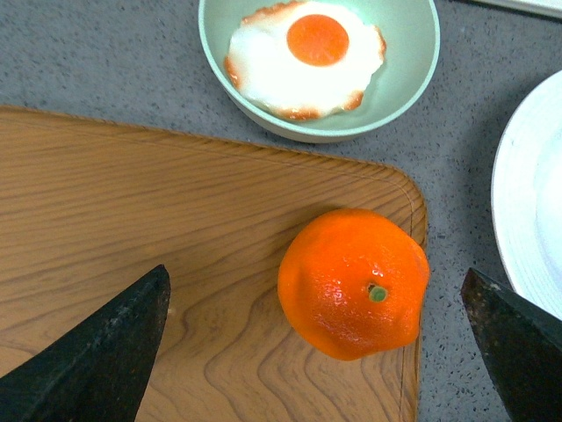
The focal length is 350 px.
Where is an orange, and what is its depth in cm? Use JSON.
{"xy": [353, 283], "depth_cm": 15.3}
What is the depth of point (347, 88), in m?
0.219
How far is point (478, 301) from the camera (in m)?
0.094
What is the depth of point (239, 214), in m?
0.209
